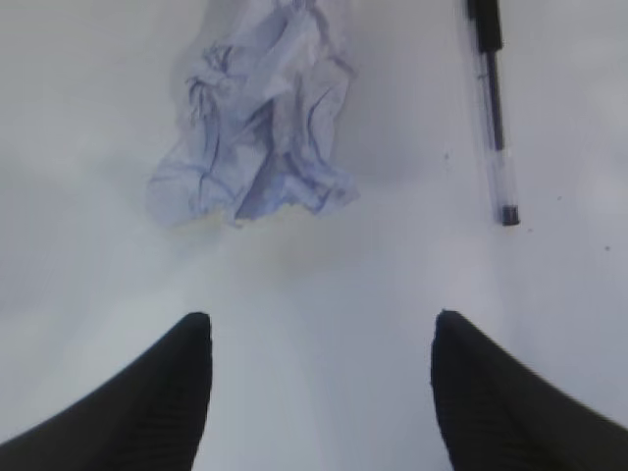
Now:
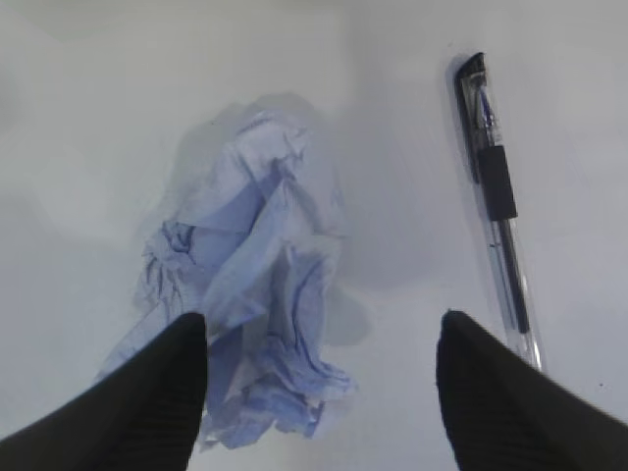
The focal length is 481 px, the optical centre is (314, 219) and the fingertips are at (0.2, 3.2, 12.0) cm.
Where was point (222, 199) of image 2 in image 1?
[253, 21]
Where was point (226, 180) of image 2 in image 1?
[257, 5]
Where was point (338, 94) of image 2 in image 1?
out of view
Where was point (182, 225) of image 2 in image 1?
[220, 48]
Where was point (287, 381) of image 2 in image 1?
[301, 168]
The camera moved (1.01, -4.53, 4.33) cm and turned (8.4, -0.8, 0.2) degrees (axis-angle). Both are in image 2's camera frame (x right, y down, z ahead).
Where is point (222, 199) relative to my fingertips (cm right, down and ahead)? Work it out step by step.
Match in image 1: (253, 21)
Lens distortion: small
Without the rotation = (253, 21) rotated by (-8.4, 0.8, -0.2) degrees = (262, 100)
Disparity in y = 100 − 199 = -99 px
Pixels from centre = 100 − 219 = -119 px
Depth = (focal length × move down − pixels from centre × move ahead) ÷ disparity = (481 × (-4.53) − (-119) × 4.33) ÷ (-99) = (-2178.93 − (-515.27)) ÷ (-99) = -1663.66 ÷ (-99) = 16.8 cm
Right of the camera = (x − centre x) × depth ÷ focal length = (222 − 314) × 16.8 ÷ 481 = -3.2 cm
Down from the camera = (y − centre y) × depth ÷ focal length = (199 − 219) × 16.8 ÷ 481 = -0.7 cm
From the fingertips = (right, down, depth) − fingertips = (-3.2, -0.7, 16.8) − (0.2, 3.2, 12.0) = (-3.4, -3.9, 4.8) cm
Between the fingers? no
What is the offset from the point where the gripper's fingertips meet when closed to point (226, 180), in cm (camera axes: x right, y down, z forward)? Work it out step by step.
Match in image 1: (257, 5)
Lens distortion: small
Without the rotation = (257, 5) rotated by (-8.4, 0.8, -0.2) degrees = (266, 85)
Disparity in y = 85 − 180 = -95 px
Pixels from centre = 85 − 219 = -134 px
Depth = (focal length × move down − pixels from centre × move ahead) ÷ disparity = (481 × (-4.53) − (-134) × 4.33) ÷ (-95) = (-2178.93 − (-580.22)) ÷ (-95) = -1598.71 ÷ (-95) = 16.8 cm
Right of the camera = (x − centre x) × depth ÷ focal length = (226 − 314) × 16.8 ÷ 481 = -3.1 cm
Down from the camera = (y − centre y) × depth ÷ focal length = (180 − 219) × 16.8 ÷ 481 = -1.4 cm
From the fingertips = (right, down, depth) − fingertips = (-3.1, -1.4, 16.8) − (0.2, 3.2, 12.0) = (-3.3, -4.6, 4.8) cm
Between the fingers? no
